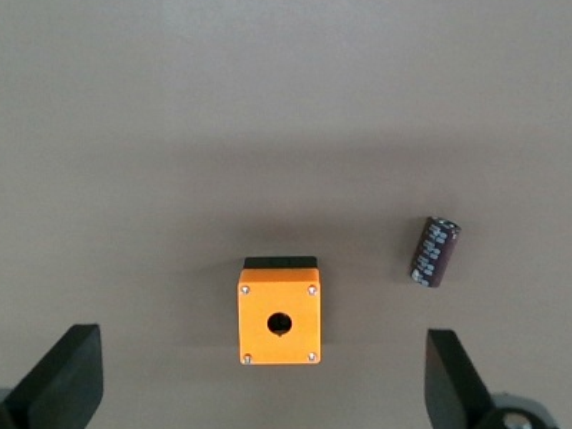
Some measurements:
How far past the fingertips, in the pointing direction, is the cube near x=279, y=319? ~331 mm
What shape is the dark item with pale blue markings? It is a short cylinder.
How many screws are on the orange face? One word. Four
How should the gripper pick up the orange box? Close the jaws gently on its left and right sides, then lift it straight up.
